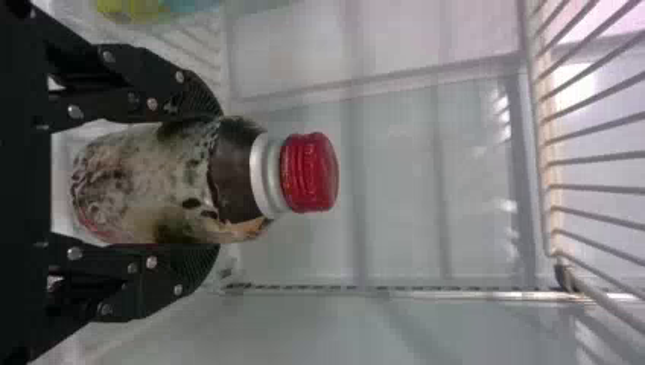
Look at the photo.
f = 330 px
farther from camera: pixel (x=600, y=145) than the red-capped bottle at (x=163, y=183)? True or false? true
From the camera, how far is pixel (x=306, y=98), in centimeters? 33.1 cm
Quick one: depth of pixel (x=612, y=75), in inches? 10.3 in
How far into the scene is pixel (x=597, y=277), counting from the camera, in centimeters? 23.3 cm
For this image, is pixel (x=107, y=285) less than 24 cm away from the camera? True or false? true
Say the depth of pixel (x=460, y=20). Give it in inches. 11.0 in
